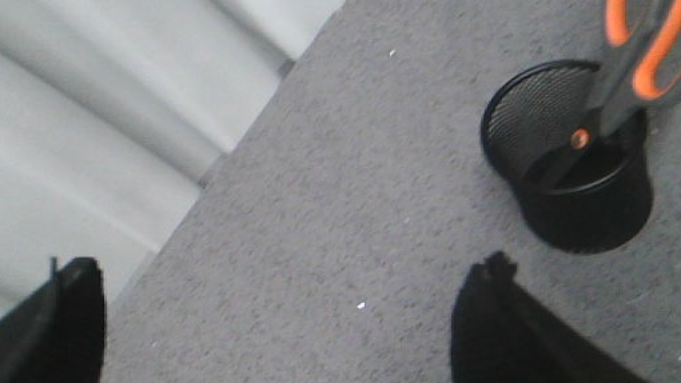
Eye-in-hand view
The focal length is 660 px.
**Question:** Give me the fingertip distance to the scissors. Roughly is fine.
**Answer:** 31 cm.

